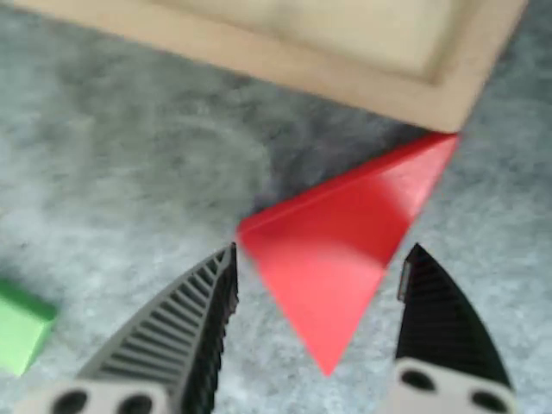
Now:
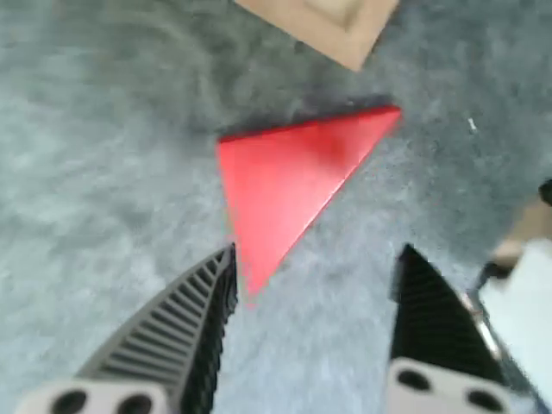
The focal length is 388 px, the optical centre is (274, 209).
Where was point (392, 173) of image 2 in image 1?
[517, 238]
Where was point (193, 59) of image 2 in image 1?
[248, 154]
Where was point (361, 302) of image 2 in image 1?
hidden
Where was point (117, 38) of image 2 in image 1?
[163, 148]
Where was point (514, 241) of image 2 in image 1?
out of view
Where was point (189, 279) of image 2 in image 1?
on the gripper
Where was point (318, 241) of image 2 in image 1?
hidden
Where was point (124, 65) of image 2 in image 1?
[175, 175]
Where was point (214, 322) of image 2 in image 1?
on the gripper
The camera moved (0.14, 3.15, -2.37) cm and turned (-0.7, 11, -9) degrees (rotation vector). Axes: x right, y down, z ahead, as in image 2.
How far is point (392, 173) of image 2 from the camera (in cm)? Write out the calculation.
Match in image 1: (517, 238)
Lens distortion: small
Corrected for the turn = (517, 238) rotated by (0.7, -11, 9) degrees = (417, 260)
Shift in y = 260 - 173 = 87 px
Pixels from centre = 260 - 209 = 51 px
Depth = (focal length · move down - pixels from centre · move ahead) / shift = (388 · 3.15 - 51 · (-2.37)) / 87 = (1222.2 - (-120.87)) / 87 = 1343.07 / 87 = 15.4 cm
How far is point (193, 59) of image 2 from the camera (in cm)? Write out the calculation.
Match in image 1: (248, 154)
Lens distortion: small
Corrected for the turn = (248, 154) rotated by (0.7, -11, 9) degrees = (181, 138)
Shift in y = 138 - 59 = 79 px
Pixels from centre = 138 - 209 = -71 px
Depth = (focal length · move down - pixels from centre · move ahead) / shift = (388 · 3.15 - (-71) · (-2.37)) / 79 = (1222.2 - 168.27) / 79 = 1053.93 / 79 = 13.3 cm
